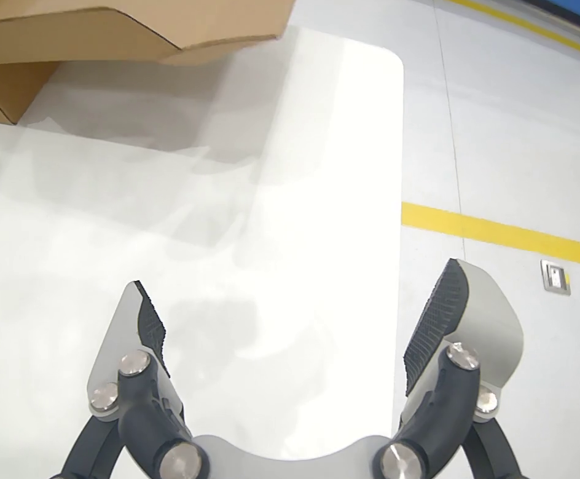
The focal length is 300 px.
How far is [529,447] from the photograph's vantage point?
0.61 metres

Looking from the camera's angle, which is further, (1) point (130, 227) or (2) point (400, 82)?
(2) point (400, 82)

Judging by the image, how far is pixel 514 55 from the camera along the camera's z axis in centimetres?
119.0

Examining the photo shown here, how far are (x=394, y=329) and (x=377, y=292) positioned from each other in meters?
0.03

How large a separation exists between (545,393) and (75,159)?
1.03 m

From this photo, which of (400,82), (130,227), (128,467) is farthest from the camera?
(400,82)

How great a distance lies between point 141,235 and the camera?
0.26m

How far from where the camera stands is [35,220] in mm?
254

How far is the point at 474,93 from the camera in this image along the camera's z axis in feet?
3.42

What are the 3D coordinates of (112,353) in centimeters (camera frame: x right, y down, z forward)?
(-5.3, 3.4, 8.7)

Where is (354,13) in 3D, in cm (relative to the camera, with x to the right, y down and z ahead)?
(26.1, -92.1, 117.5)

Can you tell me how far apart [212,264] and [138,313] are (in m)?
0.15

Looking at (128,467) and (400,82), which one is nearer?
(128,467)

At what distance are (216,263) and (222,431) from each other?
12.5 centimetres

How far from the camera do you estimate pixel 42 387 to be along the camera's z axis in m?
0.20

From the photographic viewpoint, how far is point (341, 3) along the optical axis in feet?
3.92

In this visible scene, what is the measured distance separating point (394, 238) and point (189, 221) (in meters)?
0.19

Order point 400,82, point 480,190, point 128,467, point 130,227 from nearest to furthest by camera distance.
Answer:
point 128,467, point 130,227, point 400,82, point 480,190

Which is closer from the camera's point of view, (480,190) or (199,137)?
(199,137)

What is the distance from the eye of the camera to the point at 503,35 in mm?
1241

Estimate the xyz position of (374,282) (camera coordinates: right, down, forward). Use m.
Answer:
(0.074, 0.041, 0.256)

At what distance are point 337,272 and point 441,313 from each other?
169mm

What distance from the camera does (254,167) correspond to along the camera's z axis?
29.3cm
